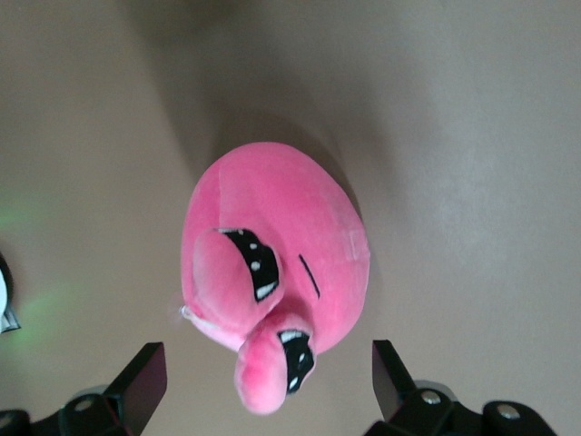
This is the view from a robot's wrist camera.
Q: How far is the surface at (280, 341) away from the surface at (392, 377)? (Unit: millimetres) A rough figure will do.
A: 95 mm
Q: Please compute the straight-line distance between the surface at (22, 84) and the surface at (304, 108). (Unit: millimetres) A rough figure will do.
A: 364 mm
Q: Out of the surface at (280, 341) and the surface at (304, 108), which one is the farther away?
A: the surface at (304, 108)
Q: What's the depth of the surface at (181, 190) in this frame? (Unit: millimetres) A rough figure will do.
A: 395 mm
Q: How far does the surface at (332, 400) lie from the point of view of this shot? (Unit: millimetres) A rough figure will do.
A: 398 mm
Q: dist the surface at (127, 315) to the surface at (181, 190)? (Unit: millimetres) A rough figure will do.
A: 199 mm
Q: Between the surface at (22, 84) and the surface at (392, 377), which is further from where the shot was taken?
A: the surface at (22, 84)
